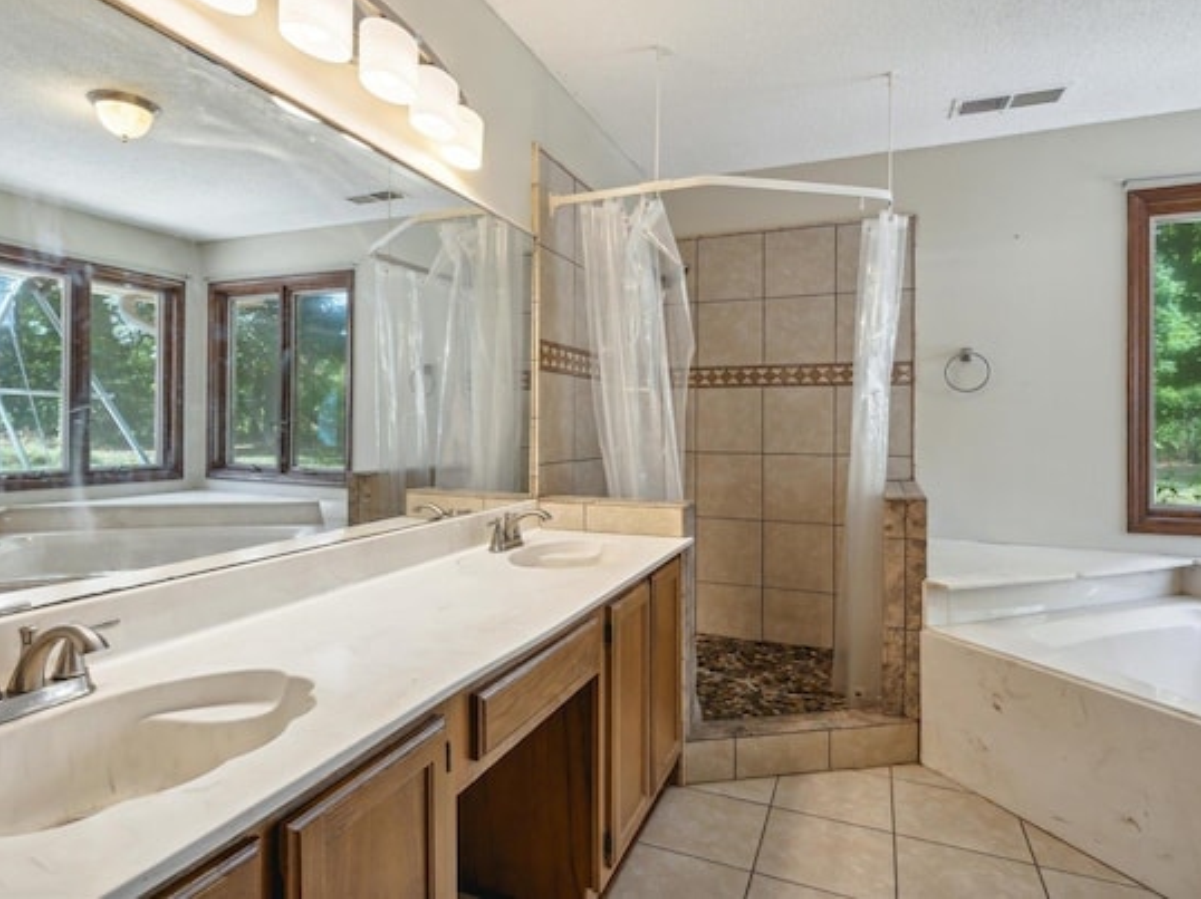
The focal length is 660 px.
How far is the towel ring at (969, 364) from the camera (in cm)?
300.2
